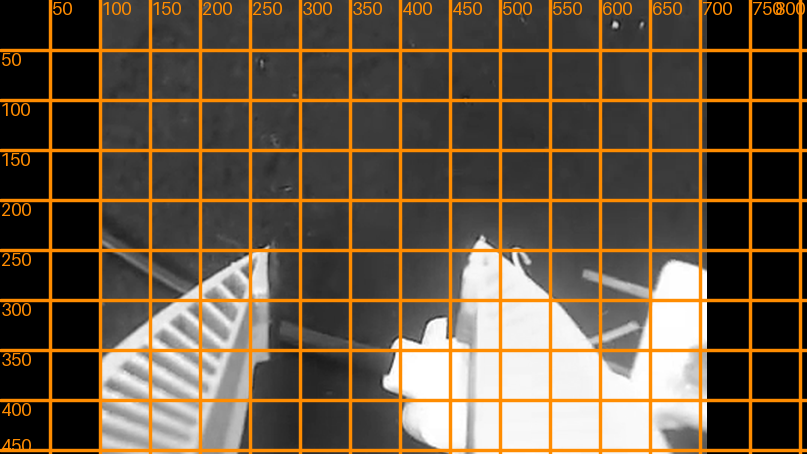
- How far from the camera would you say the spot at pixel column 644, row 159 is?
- approx. 19.4 cm
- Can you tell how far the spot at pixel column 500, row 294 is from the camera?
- approx. 11.0 cm
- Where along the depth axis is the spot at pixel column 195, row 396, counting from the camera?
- approx. 8.9 cm
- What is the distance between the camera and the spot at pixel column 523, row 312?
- approx. 10.6 cm
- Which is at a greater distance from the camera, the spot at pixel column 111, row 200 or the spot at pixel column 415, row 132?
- the spot at pixel column 415, row 132
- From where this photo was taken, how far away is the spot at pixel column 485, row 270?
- approx. 11.7 cm
